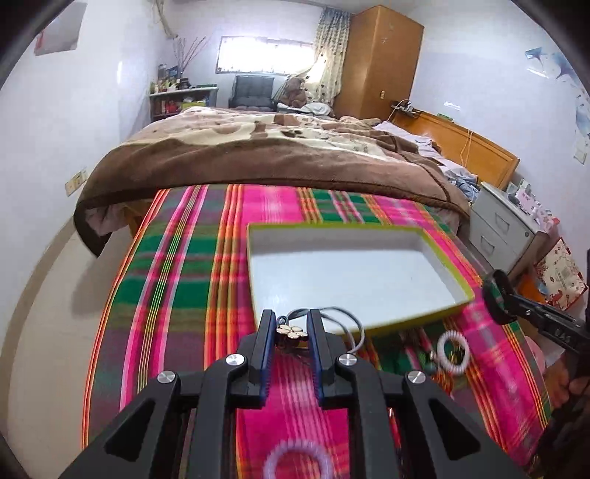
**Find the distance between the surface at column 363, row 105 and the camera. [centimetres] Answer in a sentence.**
The surface at column 363, row 105 has a depth from the camera of 181 cm.

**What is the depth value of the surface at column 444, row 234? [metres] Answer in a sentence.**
Along the camera's viewing axis, the surface at column 444, row 234 is 0.40 m out.

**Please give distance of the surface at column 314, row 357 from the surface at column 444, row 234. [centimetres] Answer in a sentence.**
The distance of the surface at column 314, row 357 from the surface at column 444, row 234 is about 46 cm.

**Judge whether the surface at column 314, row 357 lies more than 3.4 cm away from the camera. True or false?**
true

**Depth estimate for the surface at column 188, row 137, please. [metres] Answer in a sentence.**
The surface at column 188, row 137 has a depth from the camera of 0.68 m.

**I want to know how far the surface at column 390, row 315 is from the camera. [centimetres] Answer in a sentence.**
The surface at column 390, row 315 has a depth from the camera of 23 cm.

